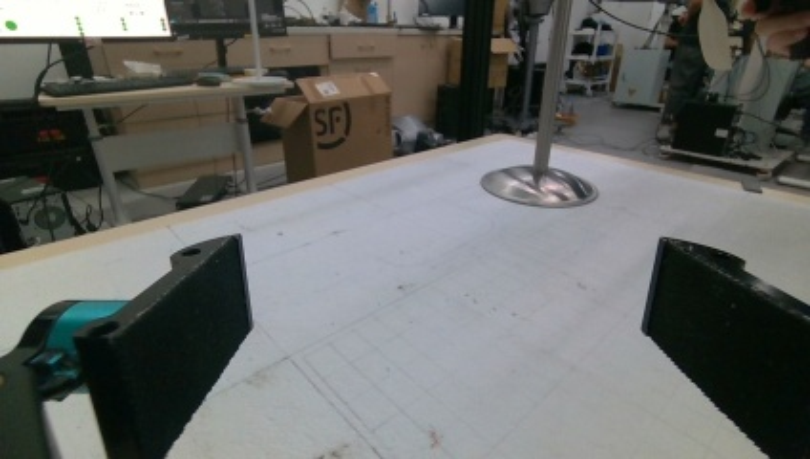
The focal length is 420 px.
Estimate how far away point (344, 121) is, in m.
1.88
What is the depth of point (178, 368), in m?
0.07
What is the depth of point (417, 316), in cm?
30.1
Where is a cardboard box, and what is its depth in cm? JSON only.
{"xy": [333, 119], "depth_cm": 183.6}
